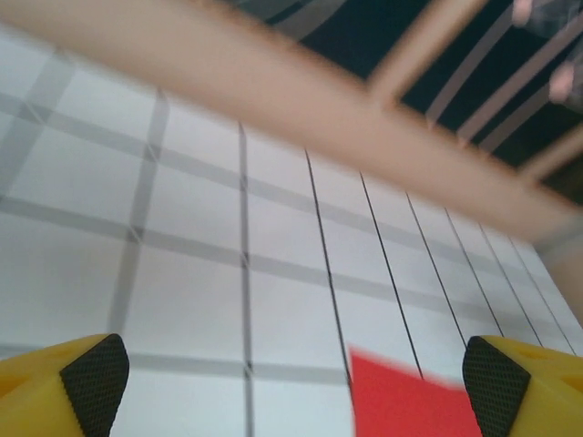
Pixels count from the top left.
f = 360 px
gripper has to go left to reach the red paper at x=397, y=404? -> Nope
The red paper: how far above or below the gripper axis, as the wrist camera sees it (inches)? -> 9.0in down
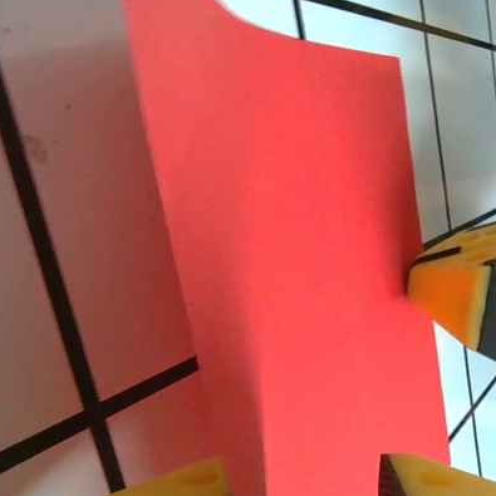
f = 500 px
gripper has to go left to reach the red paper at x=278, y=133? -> Yep
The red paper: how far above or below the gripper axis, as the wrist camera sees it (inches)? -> 1.9in up
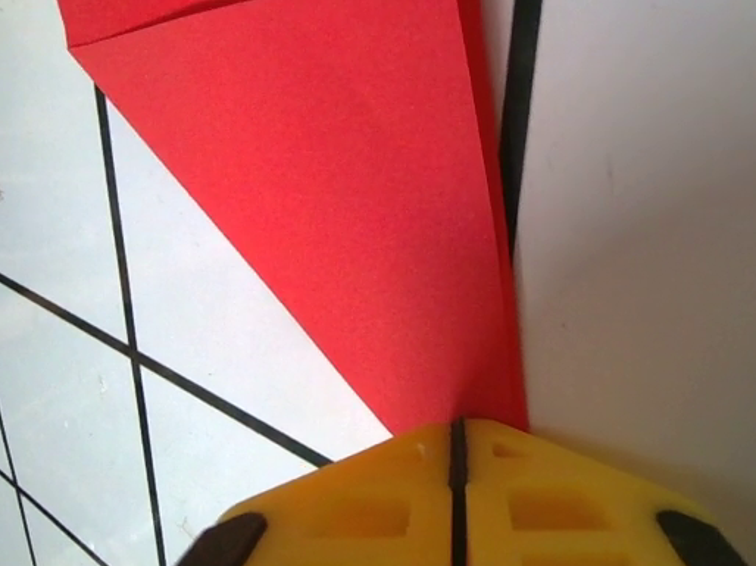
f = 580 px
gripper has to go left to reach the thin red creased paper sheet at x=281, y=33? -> Yep
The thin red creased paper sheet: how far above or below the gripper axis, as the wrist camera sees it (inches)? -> 2.4in up
